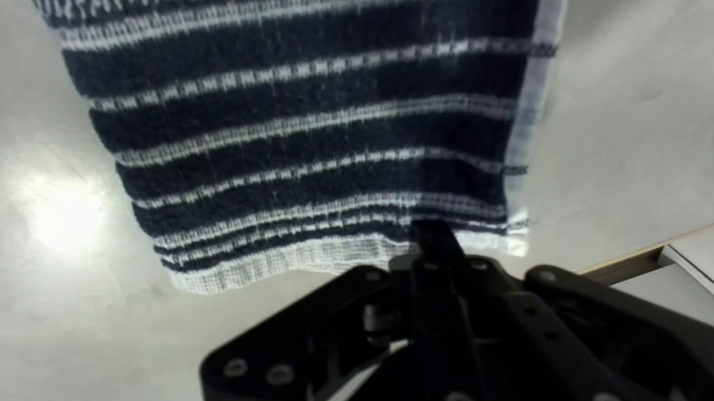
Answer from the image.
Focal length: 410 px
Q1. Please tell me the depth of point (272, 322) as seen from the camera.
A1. 10.0 cm

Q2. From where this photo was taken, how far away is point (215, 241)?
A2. 16.7 cm

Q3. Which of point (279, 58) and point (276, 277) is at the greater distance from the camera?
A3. point (276, 277)

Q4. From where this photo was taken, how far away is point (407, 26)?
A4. 13.2 cm

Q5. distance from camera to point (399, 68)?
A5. 14.0 cm

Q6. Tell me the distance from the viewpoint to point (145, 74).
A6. 12.1 cm

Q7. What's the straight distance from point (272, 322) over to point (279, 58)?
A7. 7.9 cm

